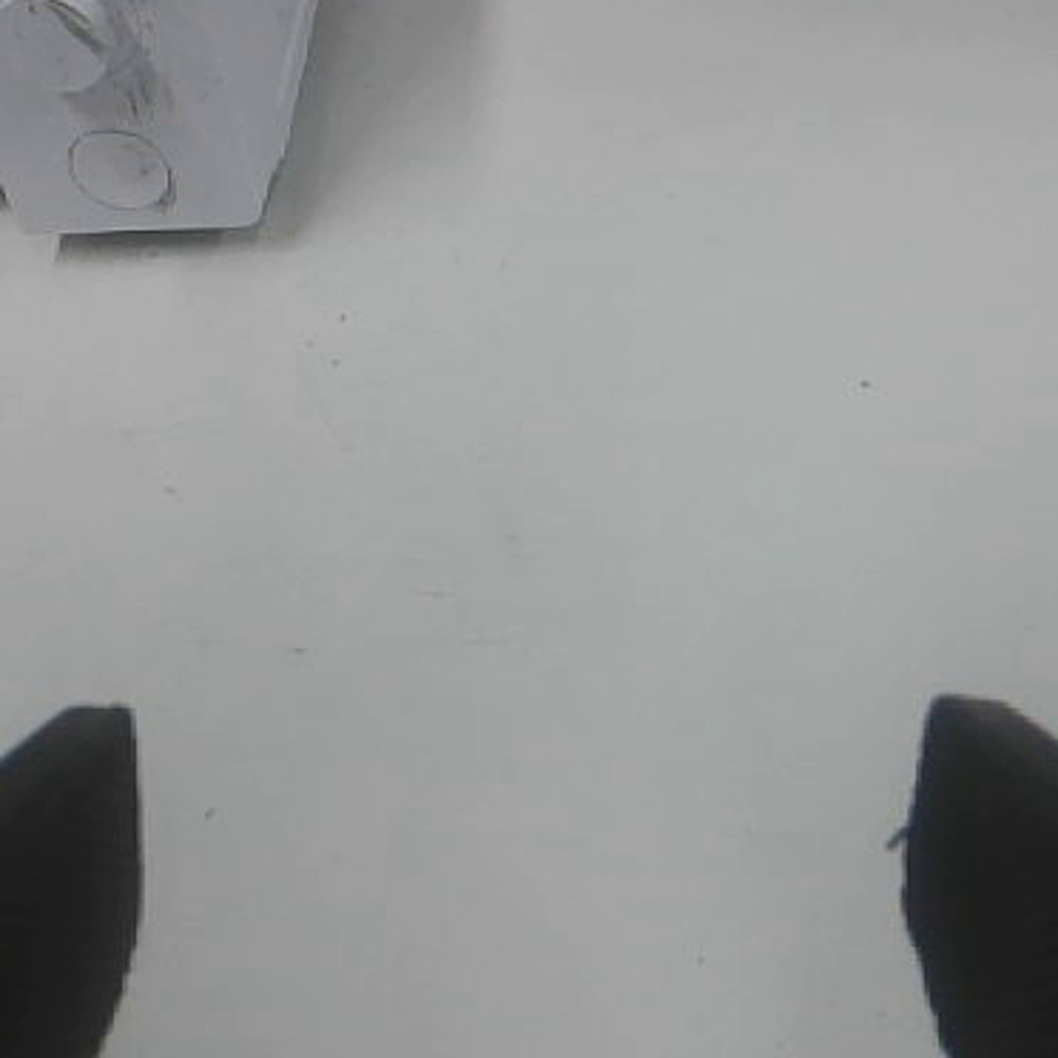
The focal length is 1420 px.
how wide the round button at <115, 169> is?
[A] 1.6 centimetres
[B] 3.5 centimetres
B
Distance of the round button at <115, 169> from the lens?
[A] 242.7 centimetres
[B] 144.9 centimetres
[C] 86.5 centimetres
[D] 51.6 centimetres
D
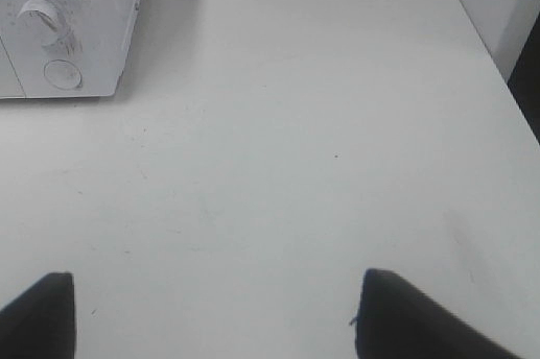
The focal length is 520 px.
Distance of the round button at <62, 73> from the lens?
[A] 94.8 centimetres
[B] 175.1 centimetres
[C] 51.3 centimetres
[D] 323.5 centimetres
C
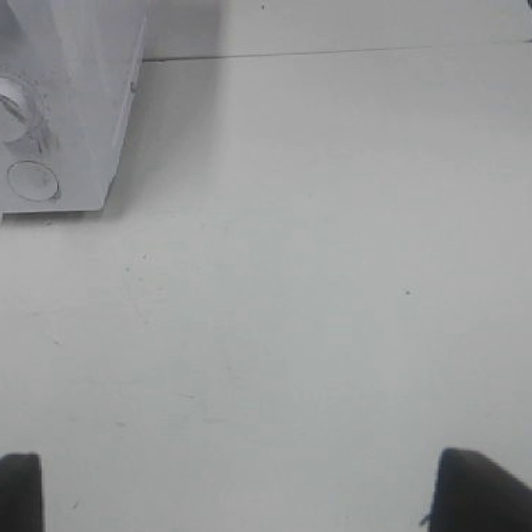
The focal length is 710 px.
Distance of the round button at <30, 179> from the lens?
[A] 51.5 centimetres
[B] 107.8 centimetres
A
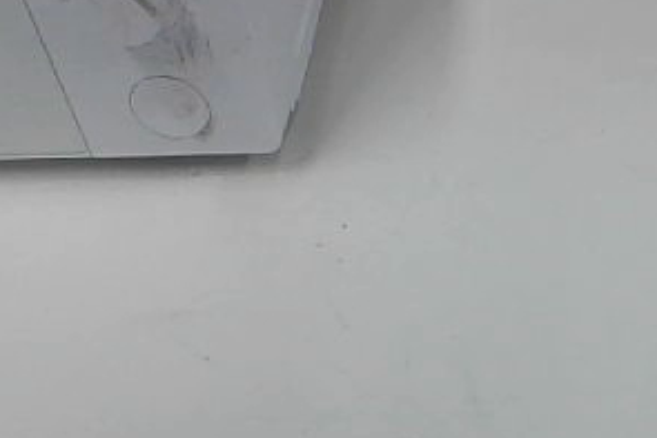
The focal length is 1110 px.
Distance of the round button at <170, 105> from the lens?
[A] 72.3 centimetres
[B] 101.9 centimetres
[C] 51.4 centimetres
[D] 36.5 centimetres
C
